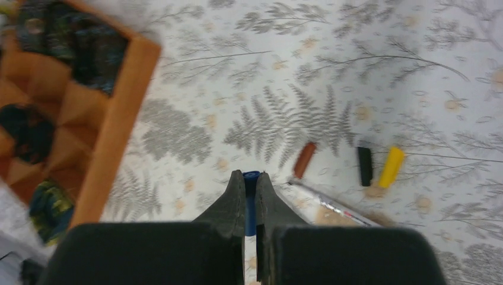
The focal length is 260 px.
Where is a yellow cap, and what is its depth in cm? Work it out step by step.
Position in the image: (397, 154)
Opposite edges: (384, 187), (399, 148)
Size in pixels = sqrt((399 - 384)**2 + (187 - 148)**2) = 42 px
Real size ~ 4.1 cm
Depth = focal length * real size / size in pixels = 260 * 4.1 / 42 = 25.4 cm
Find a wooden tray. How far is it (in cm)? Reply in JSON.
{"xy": [93, 118], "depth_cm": 41.3}
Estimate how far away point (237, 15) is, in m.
0.31
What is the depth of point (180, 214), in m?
0.37
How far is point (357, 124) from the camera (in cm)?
26.9
